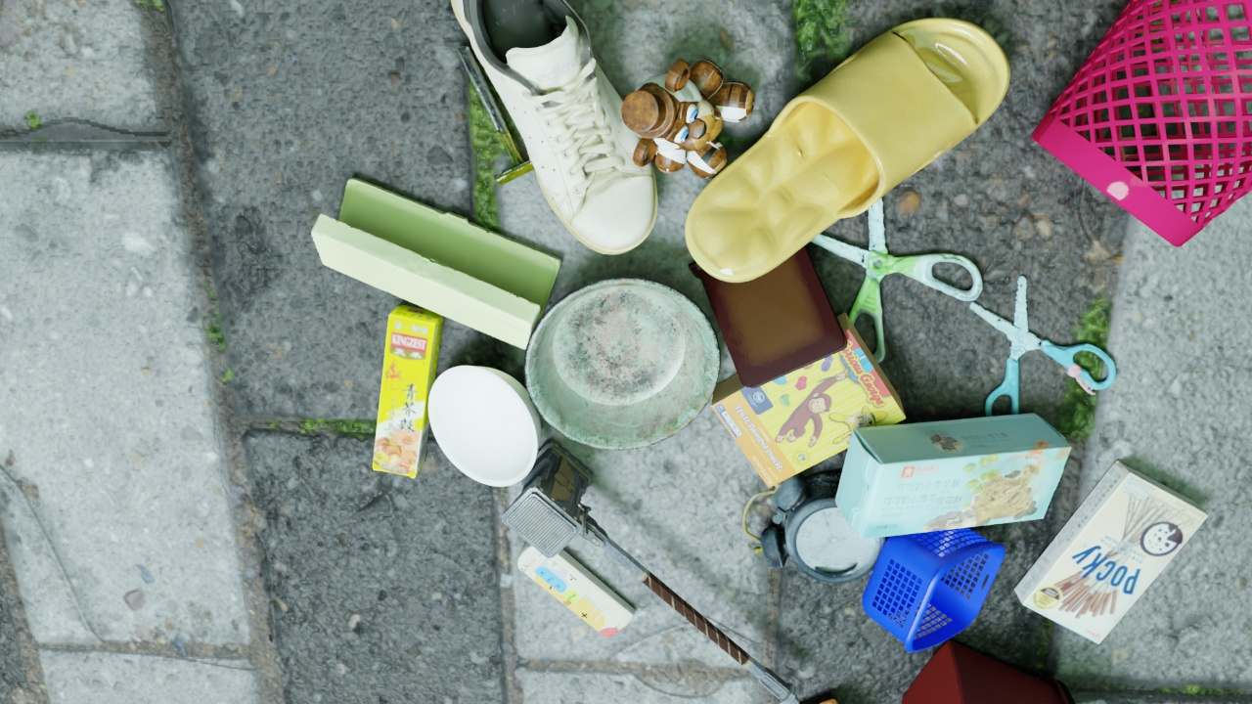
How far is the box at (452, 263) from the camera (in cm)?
72.7
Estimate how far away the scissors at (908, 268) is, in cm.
71.6
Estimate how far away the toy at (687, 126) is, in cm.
64.7
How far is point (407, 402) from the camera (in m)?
0.76
